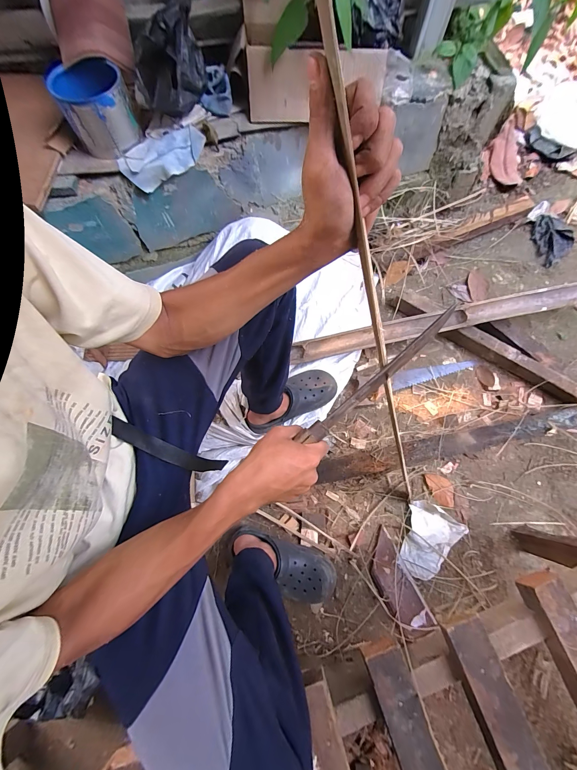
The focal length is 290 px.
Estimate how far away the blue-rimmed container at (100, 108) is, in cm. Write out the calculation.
Endpoints: (60, 64), (118, 158)
Real span ≈ 25.6 cm
Span in pixels = √((118 − 60)² + (158 − 64)²) = 110 px
Distance = focal length × real span ÷ span in pixels = 290 × 25.6 ÷ 110 = 67.5 cm
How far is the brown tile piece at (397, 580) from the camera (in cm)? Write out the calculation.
Endpoints: (380, 526), (434, 627)
Real span ≈ 29.3 cm
Span in pixels = √((434 − 380)² + (627 − 526)²) = 115 px
Distance = focal length × real span ÷ span in pixels = 290 × 29.3 ÷ 115 = 73.9 cm
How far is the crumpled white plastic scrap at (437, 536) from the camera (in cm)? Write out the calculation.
Endpoints: (445, 512), (403, 571)
Real span ≈ 19.4 cm
Span in pixels = √((445 − 403)² + (571 − 512)²) = 72 px
Distance = focal length × real span ÷ span in pixels = 290 × 19.4 ÷ 72 = 78.1 cm
